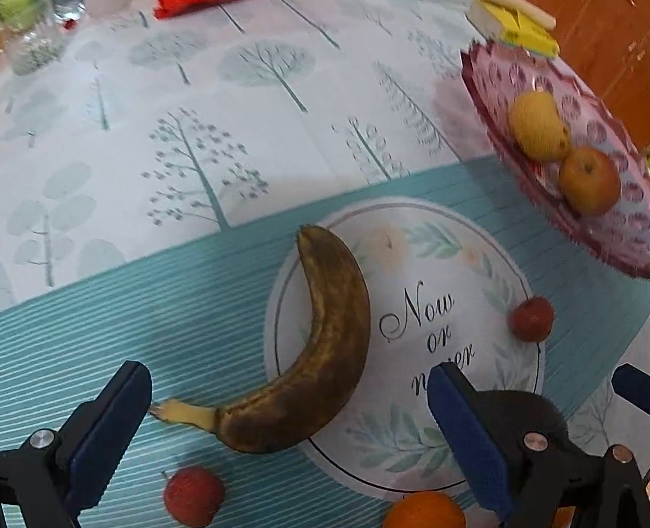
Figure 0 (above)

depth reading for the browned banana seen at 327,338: 17.3 centimetres
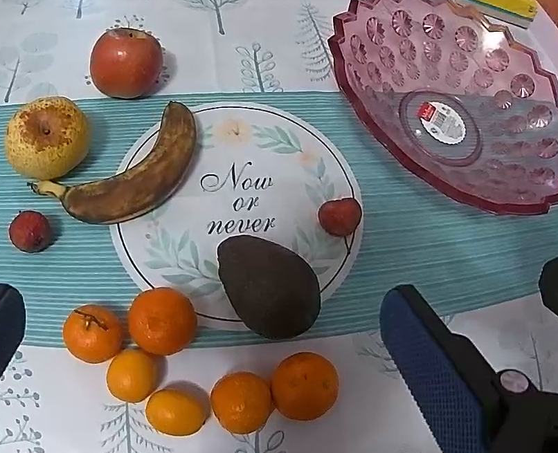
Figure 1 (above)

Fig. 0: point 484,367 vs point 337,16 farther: point 337,16
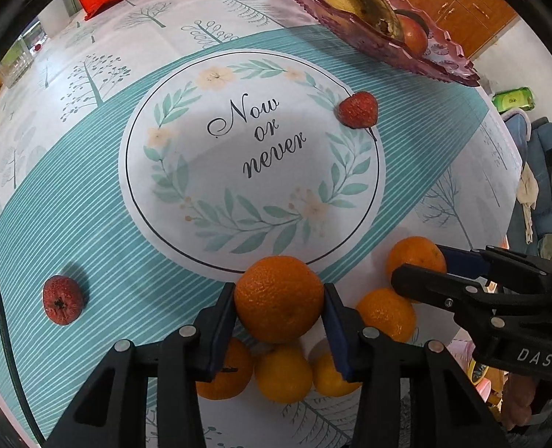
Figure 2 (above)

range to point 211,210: 13.2 centimetres
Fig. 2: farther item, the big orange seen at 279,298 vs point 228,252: point 228,252
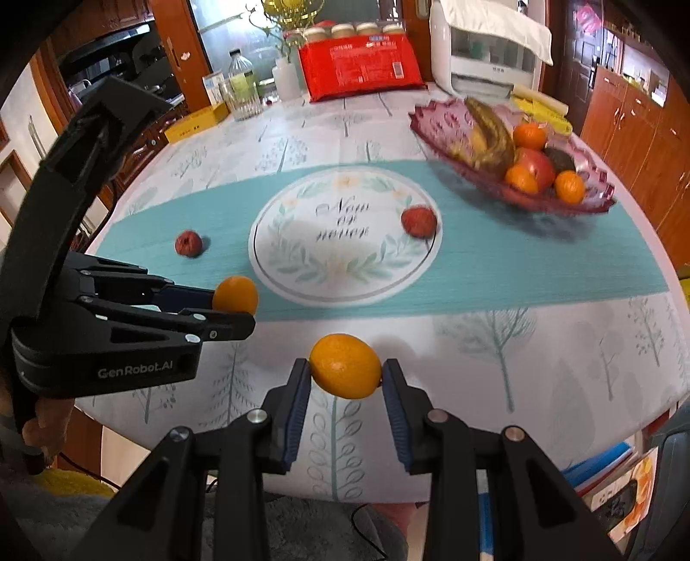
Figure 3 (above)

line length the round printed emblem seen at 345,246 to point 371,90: 51.1 centimetres
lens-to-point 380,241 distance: 24.3 centimetres
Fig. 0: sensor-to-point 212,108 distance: 26.3 centimetres
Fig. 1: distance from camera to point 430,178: 29.1 centimetres
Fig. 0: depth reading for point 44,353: 16.2 centimetres
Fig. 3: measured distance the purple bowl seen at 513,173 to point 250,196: 30.9 centimetres
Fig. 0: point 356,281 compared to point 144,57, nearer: point 356,281
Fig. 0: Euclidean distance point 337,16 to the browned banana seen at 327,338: 39.8 centimetres
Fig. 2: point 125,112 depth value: 13.5 centimetres
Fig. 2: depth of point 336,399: 12.1 centimetres
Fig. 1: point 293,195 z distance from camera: 34.5 centimetres
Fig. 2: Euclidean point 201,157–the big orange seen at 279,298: 10.1 centimetres
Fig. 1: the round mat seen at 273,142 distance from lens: 36.5 centimetres
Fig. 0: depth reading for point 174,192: 22.4 centimetres
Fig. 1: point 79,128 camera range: 29.2 centimetres
